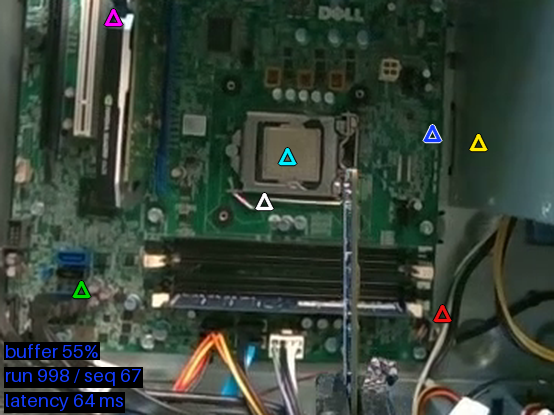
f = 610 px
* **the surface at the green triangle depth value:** 13.9 inches
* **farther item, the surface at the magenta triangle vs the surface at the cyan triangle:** the surface at the cyan triangle
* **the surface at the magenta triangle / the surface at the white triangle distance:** 5.1 inches
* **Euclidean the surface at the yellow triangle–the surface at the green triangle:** 9.2 inches
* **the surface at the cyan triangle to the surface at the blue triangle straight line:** 3.4 inches
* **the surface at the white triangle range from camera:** 13.8 inches
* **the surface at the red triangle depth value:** 14.1 inches
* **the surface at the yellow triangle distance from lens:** 12.2 inches
